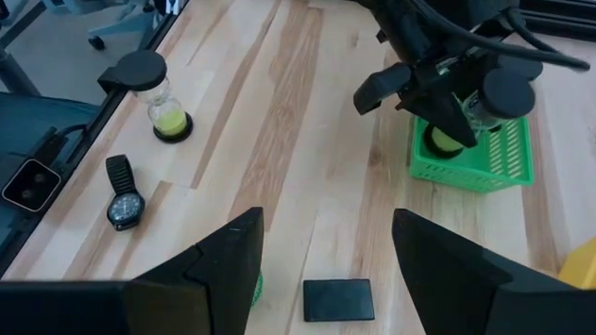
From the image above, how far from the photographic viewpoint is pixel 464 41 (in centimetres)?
25.9

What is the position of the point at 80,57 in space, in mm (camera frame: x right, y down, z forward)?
(-1084, -552, 1524)

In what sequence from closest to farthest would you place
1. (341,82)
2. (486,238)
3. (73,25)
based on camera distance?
(486,238), (341,82), (73,25)

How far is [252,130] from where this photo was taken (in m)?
0.37

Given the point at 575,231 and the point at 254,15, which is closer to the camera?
the point at 575,231

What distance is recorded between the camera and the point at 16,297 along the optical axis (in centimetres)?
3.5

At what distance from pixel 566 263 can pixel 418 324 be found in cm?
16.5

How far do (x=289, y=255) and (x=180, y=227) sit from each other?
0.378ft

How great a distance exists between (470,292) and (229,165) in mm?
311

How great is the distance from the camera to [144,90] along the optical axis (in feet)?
0.94

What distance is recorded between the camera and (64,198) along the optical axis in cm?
32.7

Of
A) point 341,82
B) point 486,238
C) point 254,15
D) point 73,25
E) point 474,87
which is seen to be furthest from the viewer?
point 73,25

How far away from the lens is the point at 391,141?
37.1 cm

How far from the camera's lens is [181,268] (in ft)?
0.21

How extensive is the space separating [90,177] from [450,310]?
37.8cm

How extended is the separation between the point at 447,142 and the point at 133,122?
36.7 centimetres

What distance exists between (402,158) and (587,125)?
0.825 ft

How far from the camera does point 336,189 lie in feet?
1.11

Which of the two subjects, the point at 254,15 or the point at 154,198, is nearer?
the point at 154,198

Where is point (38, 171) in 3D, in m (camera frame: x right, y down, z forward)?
(-0.256, 0.004, 0.301)

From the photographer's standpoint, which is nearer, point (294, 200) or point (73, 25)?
point (294, 200)

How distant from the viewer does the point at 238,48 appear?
440 mm

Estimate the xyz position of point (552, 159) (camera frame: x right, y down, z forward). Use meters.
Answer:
(0.305, -0.010, 0.364)
